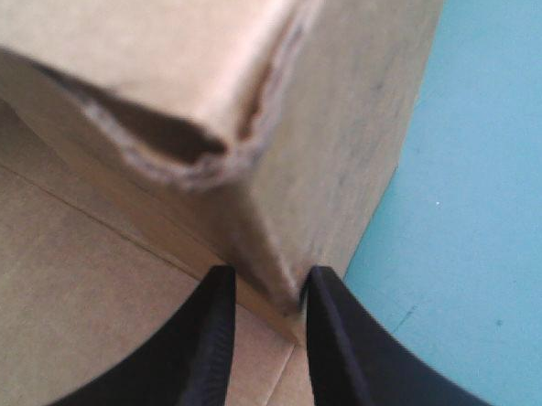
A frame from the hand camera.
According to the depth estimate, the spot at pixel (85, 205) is 25.4 centimetres from the camera.
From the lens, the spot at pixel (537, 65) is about 24.2 centimetres away.
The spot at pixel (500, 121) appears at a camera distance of 23.6 centimetres.
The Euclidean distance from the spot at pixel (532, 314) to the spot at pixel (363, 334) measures 15.7 centimetres.
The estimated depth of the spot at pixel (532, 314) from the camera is 20.6 centimetres.
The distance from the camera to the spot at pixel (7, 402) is 22.5 centimetres.
